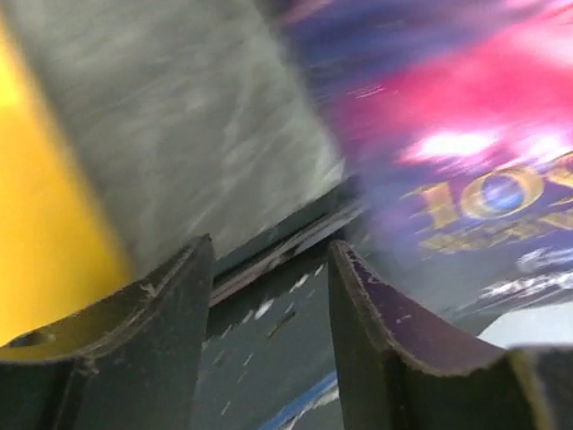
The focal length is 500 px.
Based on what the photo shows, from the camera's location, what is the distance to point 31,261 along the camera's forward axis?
4.51 inches

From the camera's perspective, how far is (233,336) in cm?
18.1

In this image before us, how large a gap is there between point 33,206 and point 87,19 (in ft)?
0.145

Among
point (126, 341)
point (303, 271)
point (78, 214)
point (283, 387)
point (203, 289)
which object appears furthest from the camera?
point (283, 387)

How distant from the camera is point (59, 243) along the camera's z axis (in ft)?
0.384

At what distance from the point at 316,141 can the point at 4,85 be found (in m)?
0.095

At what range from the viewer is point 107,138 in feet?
0.413

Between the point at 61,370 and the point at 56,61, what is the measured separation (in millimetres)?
82

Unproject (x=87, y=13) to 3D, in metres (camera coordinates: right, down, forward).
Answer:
(-0.046, -0.046, 0.111)

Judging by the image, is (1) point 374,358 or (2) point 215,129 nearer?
(1) point 374,358

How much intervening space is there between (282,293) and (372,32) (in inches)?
3.92

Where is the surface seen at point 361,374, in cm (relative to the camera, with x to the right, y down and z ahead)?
(1.3, 2.8, 9.0)

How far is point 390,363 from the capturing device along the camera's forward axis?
0.067 metres

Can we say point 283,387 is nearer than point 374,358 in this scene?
No

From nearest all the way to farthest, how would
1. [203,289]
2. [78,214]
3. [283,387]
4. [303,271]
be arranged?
1. [78,214]
2. [203,289]
3. [303,271]
4. [283,387]

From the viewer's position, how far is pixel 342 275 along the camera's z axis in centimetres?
12.0

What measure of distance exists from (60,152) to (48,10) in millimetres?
31

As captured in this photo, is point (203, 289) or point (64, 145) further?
point (203, 289)

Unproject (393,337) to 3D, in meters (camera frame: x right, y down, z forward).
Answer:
(0.017, 0.019, 0.078)

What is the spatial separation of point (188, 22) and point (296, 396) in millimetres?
159

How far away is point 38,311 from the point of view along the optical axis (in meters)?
0.121

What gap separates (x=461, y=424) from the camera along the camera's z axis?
49 millimetres

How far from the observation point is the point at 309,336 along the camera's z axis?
204 mm
